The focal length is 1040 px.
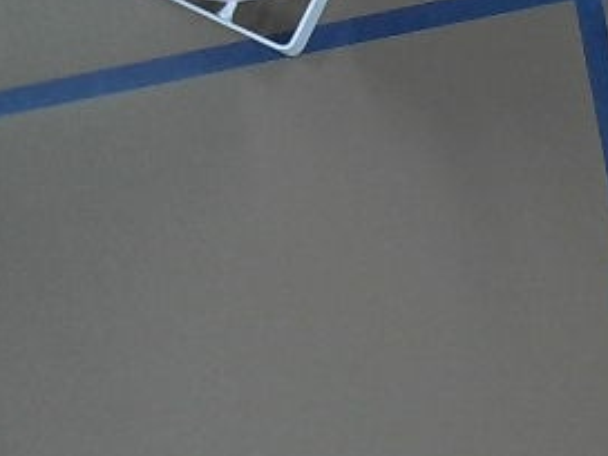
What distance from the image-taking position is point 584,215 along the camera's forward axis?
37.4 centimetres

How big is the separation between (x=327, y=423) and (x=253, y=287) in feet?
0.193

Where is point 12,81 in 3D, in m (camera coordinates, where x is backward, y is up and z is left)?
(-0.425, 0.057, 0.112)

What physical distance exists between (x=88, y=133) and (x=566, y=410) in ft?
0.692

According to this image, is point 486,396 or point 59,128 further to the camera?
point 59,128

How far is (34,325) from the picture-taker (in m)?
0.422

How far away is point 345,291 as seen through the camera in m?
0.394

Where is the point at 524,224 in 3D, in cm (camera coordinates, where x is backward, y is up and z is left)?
(-37.9, 0.1, -8.1)

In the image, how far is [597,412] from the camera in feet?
1.222

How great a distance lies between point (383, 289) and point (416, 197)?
0.037 metres

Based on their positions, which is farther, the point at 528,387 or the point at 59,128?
the point at 59,128

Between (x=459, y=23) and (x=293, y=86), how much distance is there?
0.219ft

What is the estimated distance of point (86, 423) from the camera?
0.417 metres

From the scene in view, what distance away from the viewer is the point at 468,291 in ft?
1.258

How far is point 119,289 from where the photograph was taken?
0.414 metres

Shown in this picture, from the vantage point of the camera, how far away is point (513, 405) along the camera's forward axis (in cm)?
38.0

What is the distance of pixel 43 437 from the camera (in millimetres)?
421

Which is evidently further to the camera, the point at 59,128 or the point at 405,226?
the point at 59,128

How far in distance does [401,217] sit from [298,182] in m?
0.042

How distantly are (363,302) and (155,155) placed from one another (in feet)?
0.322

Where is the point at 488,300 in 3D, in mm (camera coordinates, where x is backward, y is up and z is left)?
(-382, -27, -68)
